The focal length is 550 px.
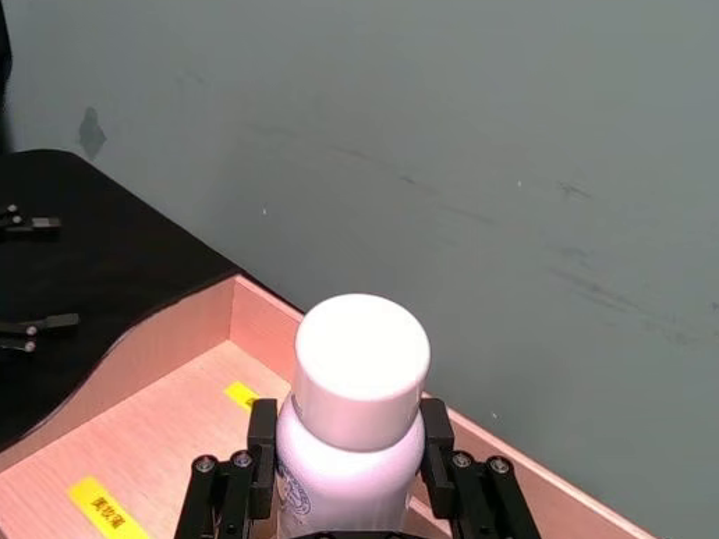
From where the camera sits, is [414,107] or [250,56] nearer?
[414,107]

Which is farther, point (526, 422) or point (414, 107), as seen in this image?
point (526, 422)

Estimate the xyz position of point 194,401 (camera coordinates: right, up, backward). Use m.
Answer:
(-0.101, -0.081, -0.331)

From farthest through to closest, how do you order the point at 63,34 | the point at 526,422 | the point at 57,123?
1. the point at 57,123
2. the point at 63,34
3. the point at 526,422

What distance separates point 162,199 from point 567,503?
0.565 meters

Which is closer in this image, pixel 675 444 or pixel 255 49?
pixel 675 444

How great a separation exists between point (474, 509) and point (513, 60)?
12.59 inches

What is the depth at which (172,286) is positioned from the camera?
55.6cm

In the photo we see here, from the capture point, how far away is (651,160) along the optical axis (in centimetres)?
34.4

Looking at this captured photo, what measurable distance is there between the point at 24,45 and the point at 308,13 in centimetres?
55.2

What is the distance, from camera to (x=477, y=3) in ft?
1.216

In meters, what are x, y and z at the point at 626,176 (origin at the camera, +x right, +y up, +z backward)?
(0.168, 0.059, -0.355)

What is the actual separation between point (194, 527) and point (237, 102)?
0.481 metres

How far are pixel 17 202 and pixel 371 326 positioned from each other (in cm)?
64.1

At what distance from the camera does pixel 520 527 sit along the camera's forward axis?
12.4cm

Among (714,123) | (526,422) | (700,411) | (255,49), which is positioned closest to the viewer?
(714,123)

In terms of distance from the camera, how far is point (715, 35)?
0.305 m

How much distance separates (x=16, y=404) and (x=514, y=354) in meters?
0.384

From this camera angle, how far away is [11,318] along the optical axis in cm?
46.7

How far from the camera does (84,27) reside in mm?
651

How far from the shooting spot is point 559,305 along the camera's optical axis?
0.411 m

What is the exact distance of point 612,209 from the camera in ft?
1.206

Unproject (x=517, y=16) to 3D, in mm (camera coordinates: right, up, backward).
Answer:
(103, 167, -359)
